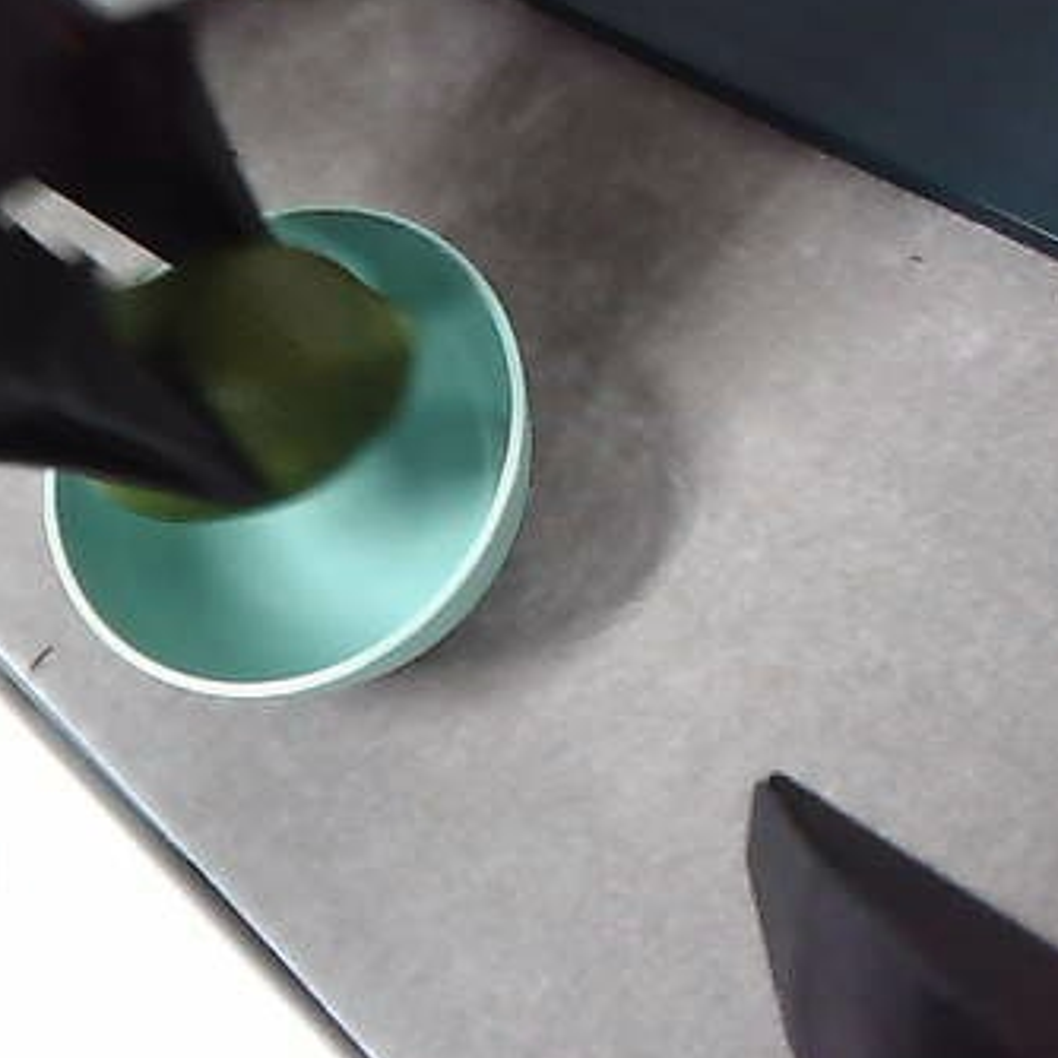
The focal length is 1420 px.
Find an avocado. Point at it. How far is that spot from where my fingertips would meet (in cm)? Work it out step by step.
Where the fingertips would meet: at (375, 826), depth ≈ 12.3 cm
Avocado: at (267, 362), depth ≈ 27.1 cm
Forward = object depth - fingertip depth = 27.1 - 12.3 = 14.8 cm
Right of the fingertips ≈ -1.9 cm
Down from the fingertips ≈ -5.3 cm
Straight-line distance = √(forward² + right² + down²) = √(14.8² + (-1.9)² + (-5.3)²) = 15.8 cm
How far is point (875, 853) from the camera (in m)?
0.105
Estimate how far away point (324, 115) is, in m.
0.422
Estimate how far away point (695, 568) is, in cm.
33.8
